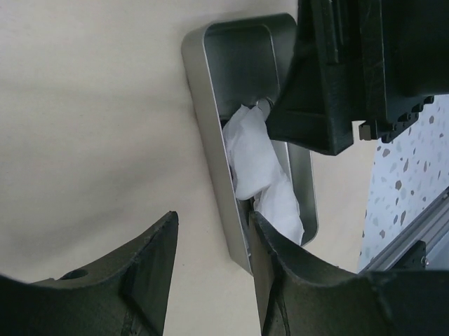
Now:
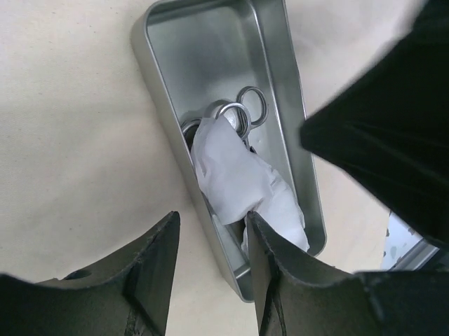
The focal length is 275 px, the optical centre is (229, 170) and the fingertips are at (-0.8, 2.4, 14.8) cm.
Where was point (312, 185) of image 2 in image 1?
[308, 180]
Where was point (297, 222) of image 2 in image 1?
[294, 210]
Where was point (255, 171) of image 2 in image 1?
[270, 158]
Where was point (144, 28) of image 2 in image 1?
[202, 38]
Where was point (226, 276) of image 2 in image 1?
[236, 257]
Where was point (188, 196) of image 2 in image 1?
[209, 179]
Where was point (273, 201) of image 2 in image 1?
[278, 189]
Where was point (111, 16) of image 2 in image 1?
[169, 29]
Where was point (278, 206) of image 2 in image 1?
[281, 194]
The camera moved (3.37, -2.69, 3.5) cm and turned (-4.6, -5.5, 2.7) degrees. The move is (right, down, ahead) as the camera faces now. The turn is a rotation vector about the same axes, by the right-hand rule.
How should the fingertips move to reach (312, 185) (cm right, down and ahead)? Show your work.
Same point in image 1: (308, 180)
Lens distortion: small
With the camera's turn undone = (308, 180) rotated by (4.6, 5.5, -2.7) degrees = (337, 153)
Shift in y = 153 - 185 = -32 px
Pixels from centre = 153 - 170 = -17 px
Depth = (focal length * move down - pixels from centre * move ahead) / shift = (275 * (-2.69) - (-17) * 3.5) / (-32) = (-739.75 - (-59.5)) / (-32) = -680.25 / (-32) = 21.3 cm
Right of the camera = (x - centre x) * depth / focal length = (312 - 229) * 21.3 / 275 = 6.4 cm
Down from the camera = (y - centre y) * depth / focal length = (185 - 170) * 21.3 / 275 = 1.2 cm
Offset = (right, down, depth) - fingertips = (6.4, 1.2, 21.3) - (-0.8, 2.4, 14.8) = (7.2, -1.2, 6.5) cm
Between the fingers? no
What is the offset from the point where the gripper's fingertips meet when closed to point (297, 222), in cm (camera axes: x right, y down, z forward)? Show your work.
Same point in image 1: (294, 210)
Lens distortion: small
With the camera's turn undone = (294, 210) rotated by (4.6, 5.5, -2.7) degrees = (323, 185)
Shift in y = 185 - 222 = -37 px
Pixels from centre = 185 - 170 = 15 px
Depth = (focal length * move down - pixels from centre * move ahead) / shift = (275 * (-2.69) - 15 * 3.5) / (-37) = (-739.75 - 52.5) / (-37) = -792.25 / (-37) = 21.4 cm
Right of the camera = (x - centre x) * depth / focal length = (297 - 229) * 21.4 / 275 = 5.3 cm
Down from the camera = (y - centre y) * depth / focal length = (222 - 170) * 21.4 / 275 = 4.0 cm
Offset = (right, down, depth) - fingertips = (5.3, 4.0, 21.4) - (-0.8, 2.4, 14.8) = (6.1, 1.6, 6.6) cm
Between the fingers? no
